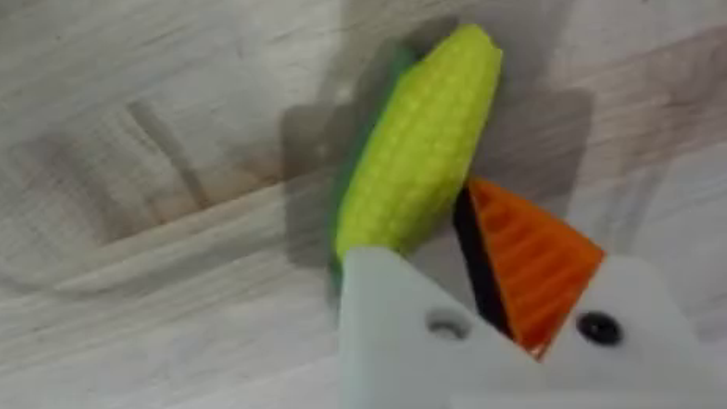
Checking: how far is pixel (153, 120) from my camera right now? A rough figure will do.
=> It's about 185 millimeters away.
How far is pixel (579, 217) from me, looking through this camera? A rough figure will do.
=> 224 millimeters from the camera.
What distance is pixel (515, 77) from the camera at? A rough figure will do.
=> Pixel (515, 77) sits about 195 millimeters away.
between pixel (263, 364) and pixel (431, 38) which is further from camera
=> Pixel (263, 364), it's more distant.
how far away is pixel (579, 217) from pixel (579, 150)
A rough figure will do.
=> Straight line: 28 millimeters.
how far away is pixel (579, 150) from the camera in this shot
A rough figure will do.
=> Looks like 211 millimeters.
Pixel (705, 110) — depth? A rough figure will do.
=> Somewhere near 210 millimeters.
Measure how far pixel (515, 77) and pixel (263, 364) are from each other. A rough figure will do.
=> Around 149 millimeters.
